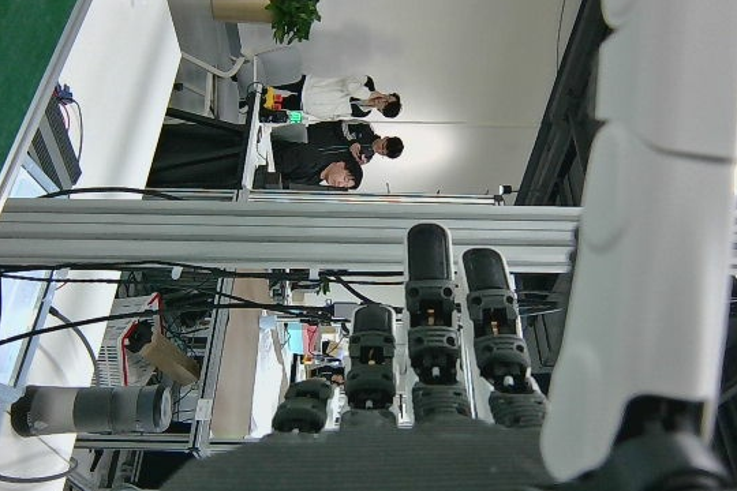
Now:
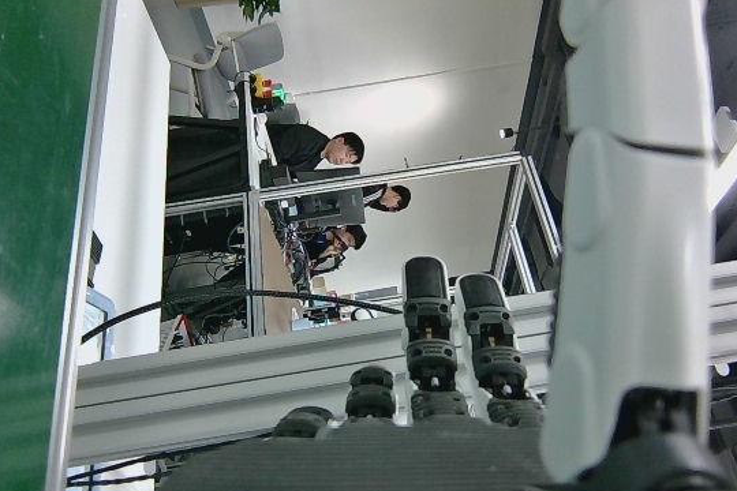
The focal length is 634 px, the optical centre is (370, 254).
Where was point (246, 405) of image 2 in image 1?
[133, 241]
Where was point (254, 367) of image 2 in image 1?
[145, 219]
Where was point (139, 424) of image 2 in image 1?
[60, 240]
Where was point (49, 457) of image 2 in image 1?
out of view
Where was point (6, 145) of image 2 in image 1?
[4, 17]
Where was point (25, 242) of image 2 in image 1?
[4, 72]
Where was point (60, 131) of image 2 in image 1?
[41, 26]
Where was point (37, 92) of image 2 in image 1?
out of view
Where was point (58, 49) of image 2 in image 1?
out of view
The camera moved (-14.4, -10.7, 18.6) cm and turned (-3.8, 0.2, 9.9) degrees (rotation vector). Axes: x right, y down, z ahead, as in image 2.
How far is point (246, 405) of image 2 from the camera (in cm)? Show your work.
Match in image 1: (133, 241)
Lens distortion: small
With the camera's turn undone = (133, 241) rotated by (3.8, -0.2, -9.9) degrees = (128, 240)
Disparity in y = 240 - 405 = -165 px
Pixels from centre = 240 - 254 = -14 px
Depth = (focal length * move down - pixels from centre * move ahead) / disparity = (634 * (-10.7) - (-14) * 18.6) / (-165) = (-6783.8 - (-260.4)) / (-165) = -6523.4 / (-165) = 39.5 cm
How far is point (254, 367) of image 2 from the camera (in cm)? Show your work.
Match in image 1: (145, 219)
Lens distortion: small
With the camera's turn undone = (145, 219) rotated by (3.8, -0.2, -9.9) degrees = (135, 216)
Disparity in y = 216 - 367 = -151 px
Pixels from centre = 216 - 254 = -38 px
Depth = (focal length * move down - pixels from centre * move ahead) / disparity = (634 * (-10.7) - (-38) * 18.6) / (-151) = (-6783.8 - (-706.8)) / (-151) = -6077 / (-151) = 40.2 cm
